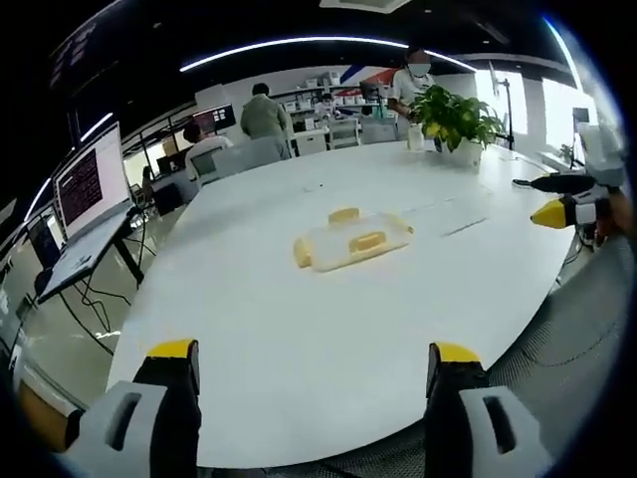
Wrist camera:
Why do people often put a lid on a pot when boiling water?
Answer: The lid keeps heat in, so the water boils faster.
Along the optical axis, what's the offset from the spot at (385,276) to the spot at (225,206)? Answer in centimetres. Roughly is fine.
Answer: 36
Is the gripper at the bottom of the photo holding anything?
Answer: No, its two yellow-tipped fingers are apart with nothing between them.
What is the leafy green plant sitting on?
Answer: The white table
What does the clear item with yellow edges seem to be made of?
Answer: Plastic
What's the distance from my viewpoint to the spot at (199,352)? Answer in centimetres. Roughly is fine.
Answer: 21
